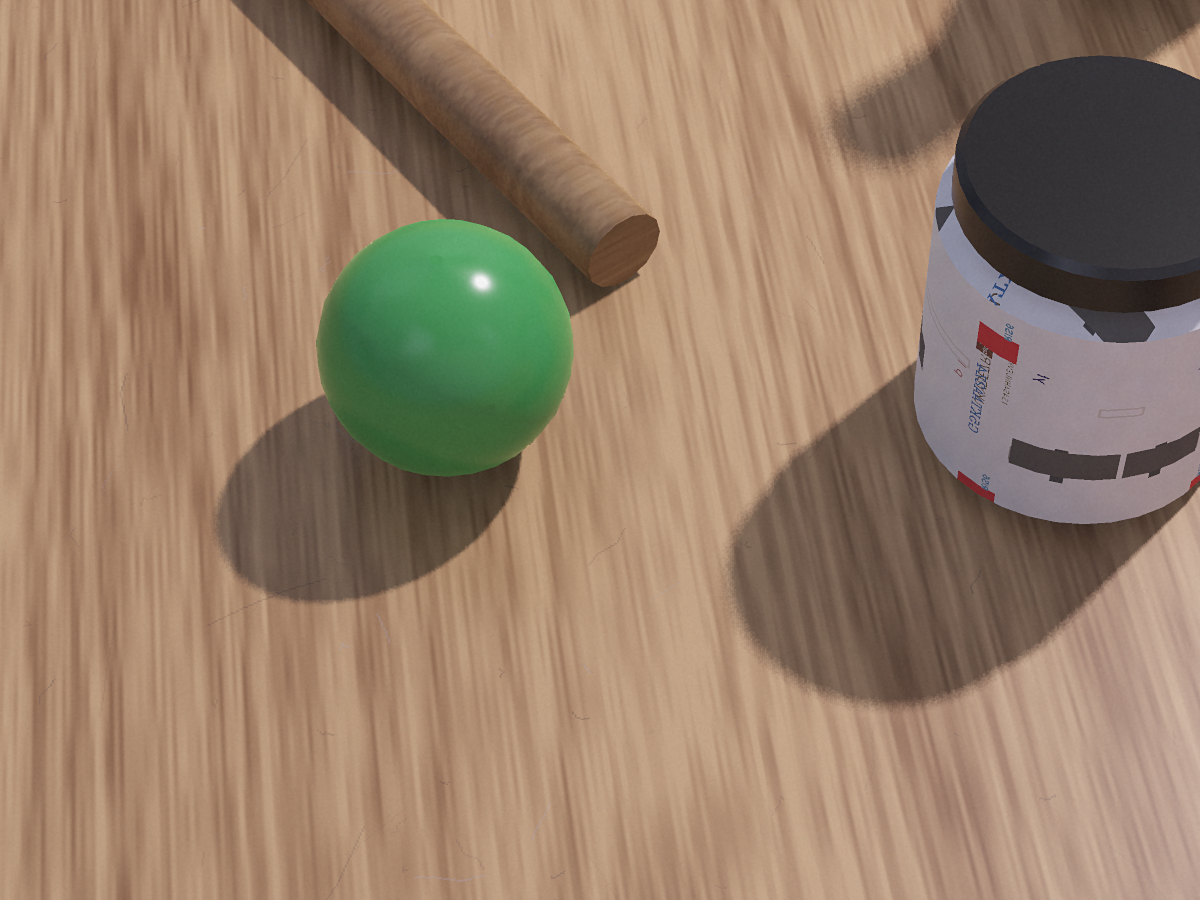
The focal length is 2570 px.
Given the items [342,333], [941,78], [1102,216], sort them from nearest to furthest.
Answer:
[1102,216], [342,333], [941,78]

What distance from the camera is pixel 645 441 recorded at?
69.1 centimetres

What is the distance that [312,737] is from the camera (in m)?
0.635

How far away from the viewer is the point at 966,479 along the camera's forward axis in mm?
670

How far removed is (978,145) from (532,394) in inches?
4.99

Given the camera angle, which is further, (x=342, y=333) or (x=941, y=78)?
(x=941, y=78)

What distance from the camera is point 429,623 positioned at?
655mm

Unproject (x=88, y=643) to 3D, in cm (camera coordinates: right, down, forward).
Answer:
(-13.0, 4.9, 65.4)

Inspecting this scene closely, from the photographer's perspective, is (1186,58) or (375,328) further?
(1186,58)

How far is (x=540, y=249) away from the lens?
2.416ft

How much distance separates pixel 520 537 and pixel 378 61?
0.173 m

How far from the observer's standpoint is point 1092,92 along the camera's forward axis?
0.633 m

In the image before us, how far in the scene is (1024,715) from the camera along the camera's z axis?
2.082 feet

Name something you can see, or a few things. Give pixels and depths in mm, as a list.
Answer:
- jar [1069,293]: 604 mm

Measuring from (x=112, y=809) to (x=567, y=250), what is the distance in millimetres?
203

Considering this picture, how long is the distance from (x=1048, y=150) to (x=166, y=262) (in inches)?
10.23

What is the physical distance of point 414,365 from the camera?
637 mm

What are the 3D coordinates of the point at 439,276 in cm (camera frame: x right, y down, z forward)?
(-4.0, -4.3, 64.0)
